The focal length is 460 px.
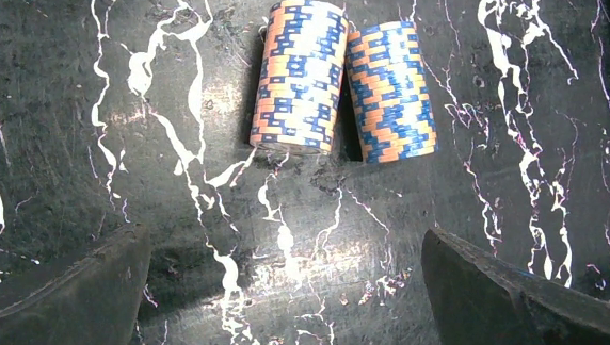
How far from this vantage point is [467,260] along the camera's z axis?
0.375 ft

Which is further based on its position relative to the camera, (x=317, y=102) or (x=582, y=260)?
(x=582, y=260)

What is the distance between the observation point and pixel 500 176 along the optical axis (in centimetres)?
29.5

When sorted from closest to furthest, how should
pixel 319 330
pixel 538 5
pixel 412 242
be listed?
1. pixel 319 330
2. pixel 412 242
3. pixel 538 5

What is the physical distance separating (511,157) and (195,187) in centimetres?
20.0

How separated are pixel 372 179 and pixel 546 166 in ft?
0.426

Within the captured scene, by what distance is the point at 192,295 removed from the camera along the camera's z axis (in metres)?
0.226

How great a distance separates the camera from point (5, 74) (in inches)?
7.92

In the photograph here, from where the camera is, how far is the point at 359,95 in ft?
0.769

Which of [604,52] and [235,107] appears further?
[604,52]

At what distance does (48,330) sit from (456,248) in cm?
9.8

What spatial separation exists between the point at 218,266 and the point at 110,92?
0.100 metres

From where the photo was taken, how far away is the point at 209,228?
0.230 metres

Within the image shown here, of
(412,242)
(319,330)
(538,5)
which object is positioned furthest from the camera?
(538,5)

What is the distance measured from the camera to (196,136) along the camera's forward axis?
0.230 m

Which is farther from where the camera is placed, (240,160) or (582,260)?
(582,260)

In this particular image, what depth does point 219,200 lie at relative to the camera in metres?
0.232

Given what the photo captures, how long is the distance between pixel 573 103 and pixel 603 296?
13.6 cm

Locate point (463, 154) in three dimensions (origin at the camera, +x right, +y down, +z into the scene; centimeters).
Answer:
(9.7, -1.1, 28.5)

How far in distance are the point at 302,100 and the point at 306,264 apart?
91 mm

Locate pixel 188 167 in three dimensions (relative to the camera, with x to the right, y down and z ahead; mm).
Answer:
(-58, -2, 228)

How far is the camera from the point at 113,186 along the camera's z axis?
215 mm

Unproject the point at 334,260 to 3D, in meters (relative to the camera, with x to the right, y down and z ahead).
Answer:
(0.016, 0.048, 0.253)
